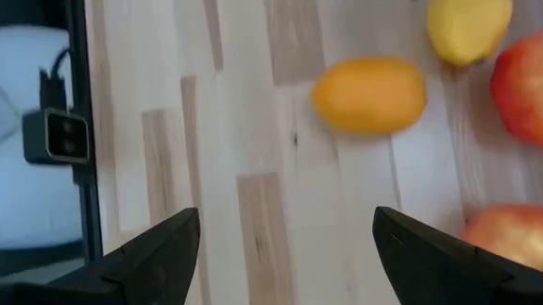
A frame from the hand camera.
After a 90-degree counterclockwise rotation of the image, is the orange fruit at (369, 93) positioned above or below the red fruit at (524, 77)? below
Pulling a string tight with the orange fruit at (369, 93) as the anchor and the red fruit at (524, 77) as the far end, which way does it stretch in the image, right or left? right
